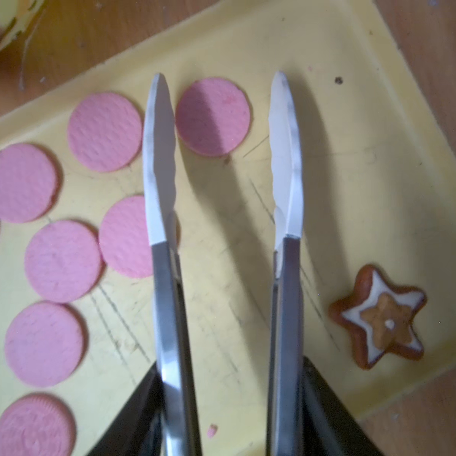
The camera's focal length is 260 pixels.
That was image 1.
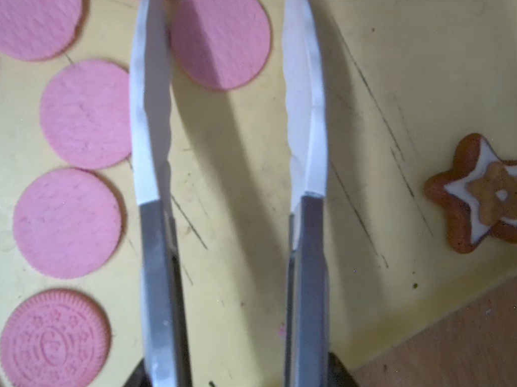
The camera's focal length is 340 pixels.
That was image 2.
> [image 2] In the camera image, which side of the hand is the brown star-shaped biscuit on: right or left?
right
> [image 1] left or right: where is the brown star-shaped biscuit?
right
